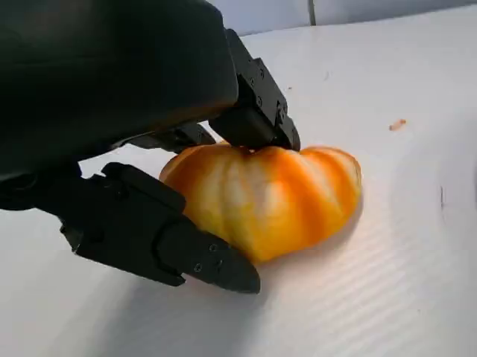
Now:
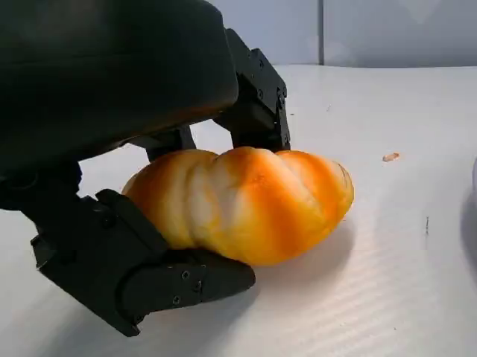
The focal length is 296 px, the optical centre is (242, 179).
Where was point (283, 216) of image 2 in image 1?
moved
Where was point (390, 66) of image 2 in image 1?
[386, 16]
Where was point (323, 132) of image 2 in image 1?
[324, 105]
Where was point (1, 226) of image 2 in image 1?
[22, 246]
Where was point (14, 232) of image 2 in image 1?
[35, 251]
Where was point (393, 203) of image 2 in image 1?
[405, 176]
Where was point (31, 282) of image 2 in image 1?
[62, 300]
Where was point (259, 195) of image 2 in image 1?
moved
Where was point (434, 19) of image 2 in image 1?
out of view
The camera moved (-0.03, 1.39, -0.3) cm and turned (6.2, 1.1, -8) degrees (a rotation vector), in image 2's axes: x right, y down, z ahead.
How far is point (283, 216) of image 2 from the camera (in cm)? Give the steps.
Same point in image 1: it moved, so can't triangulate
Depth ≈ 9.7 cm
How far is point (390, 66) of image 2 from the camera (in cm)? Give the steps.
Same point in image 1: (386, 16)
Lens distortion: small
With the camera's turn undone = (386, 16) rotated by (-6.2, -1.1, 8) degrees = (390, 76)
Parallax in y = 76 - 66 = 10 px
Pixels from centre = 76 - 179 = -103 px
Depth = (focal length × move down - pixels from centre × move ahead) / parallax = (296 × 1.39 - (-103) × (-0.3)) / 10 = (411.44 - 30.9) / 10 = 380.54 / 10 = 38.1 cm
